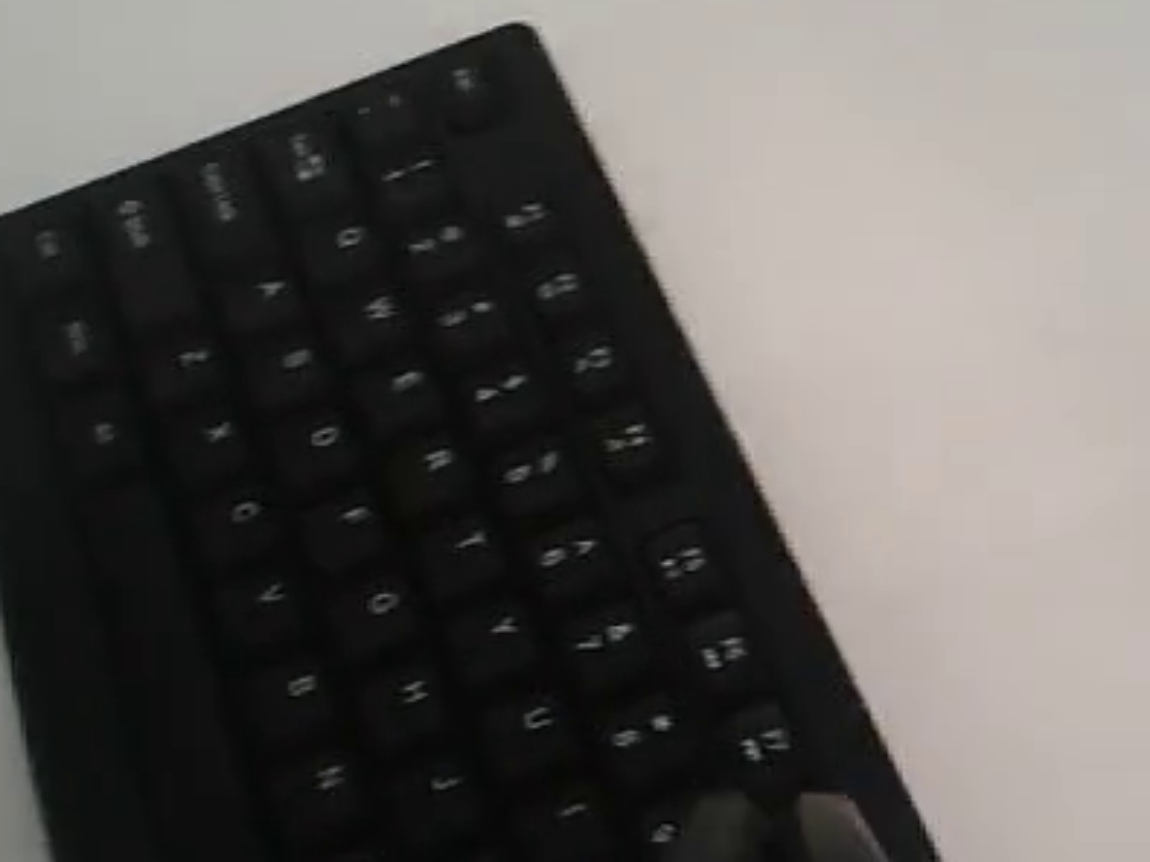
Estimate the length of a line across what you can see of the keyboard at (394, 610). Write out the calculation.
Real size ≈ 14.3 cm
Opposite edges: (30, 757), (747, 470)
Apparent size = √((747 − 30)² + (757 − 470)²) = 772 px
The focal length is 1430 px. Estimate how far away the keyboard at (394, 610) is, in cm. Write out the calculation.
Distance from the camera = focal length × real size / apparent size = 1430 × 14.3 / 772 = 26.5 cm
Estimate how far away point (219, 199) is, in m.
0.30
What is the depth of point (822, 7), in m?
0.34
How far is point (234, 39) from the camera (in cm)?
34.0
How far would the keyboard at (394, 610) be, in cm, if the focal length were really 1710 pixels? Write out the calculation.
Distance from the camera = focal length × real size / apparent size = 1710 × 14.3 / 772 = 31.7 cm
